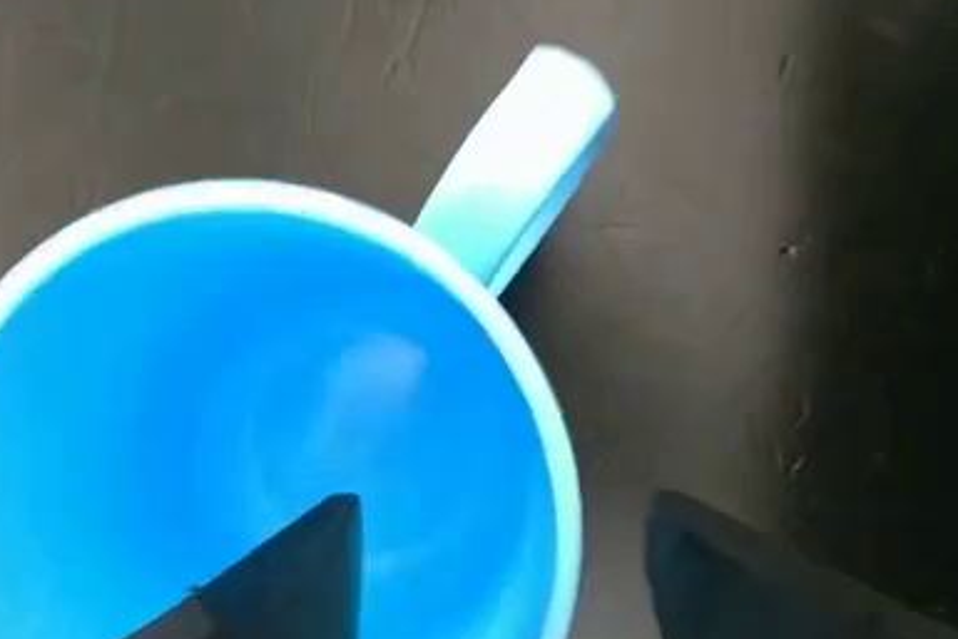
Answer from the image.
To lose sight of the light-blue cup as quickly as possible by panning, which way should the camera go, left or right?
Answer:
right
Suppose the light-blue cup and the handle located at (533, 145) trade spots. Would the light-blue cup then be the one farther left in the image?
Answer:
no
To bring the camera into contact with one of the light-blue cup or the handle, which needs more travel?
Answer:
the light-blue cup
